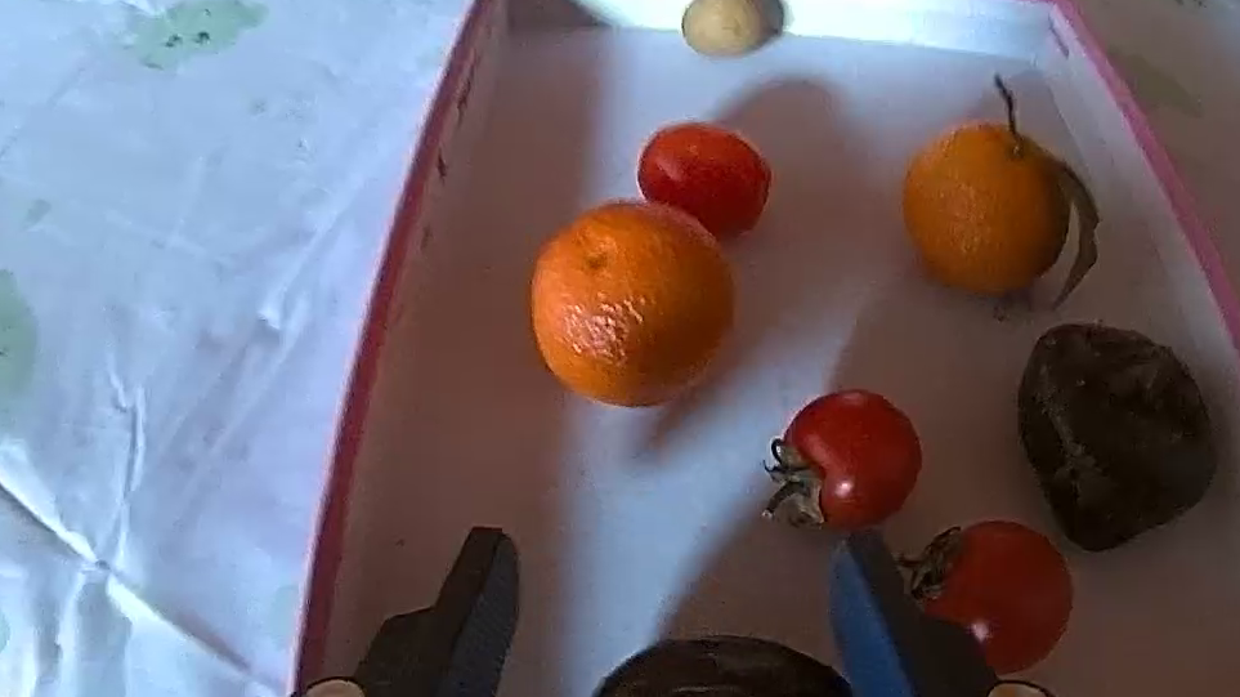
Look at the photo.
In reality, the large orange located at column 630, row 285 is four centimetres wide.
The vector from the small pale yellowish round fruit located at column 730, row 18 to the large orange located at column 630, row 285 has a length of twelve centimetres.
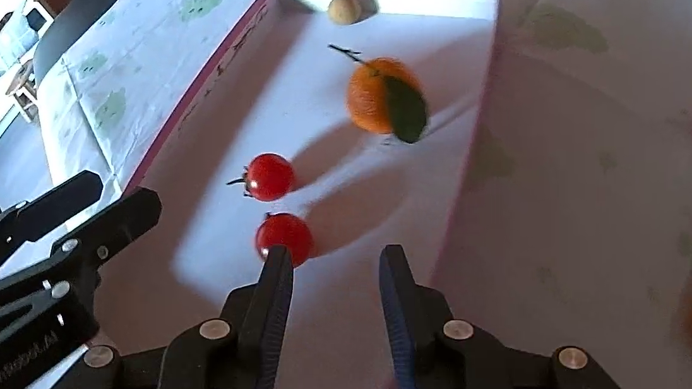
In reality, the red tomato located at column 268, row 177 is three centimetres wide.
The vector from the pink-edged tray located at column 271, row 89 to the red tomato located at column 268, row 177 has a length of nine centimetres.
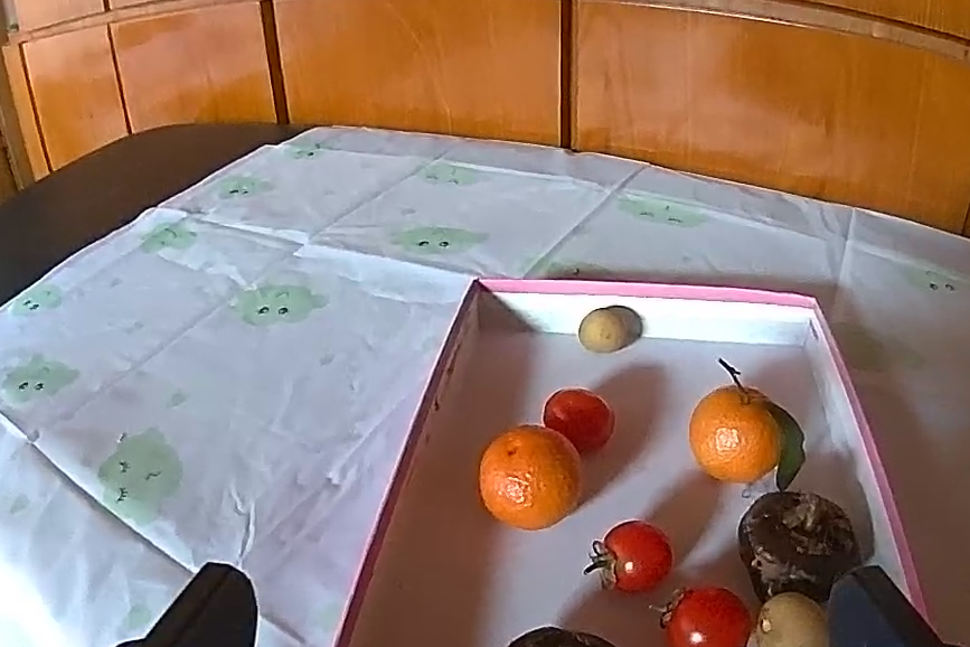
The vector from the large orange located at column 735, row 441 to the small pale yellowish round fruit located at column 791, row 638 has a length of nine centimetres.
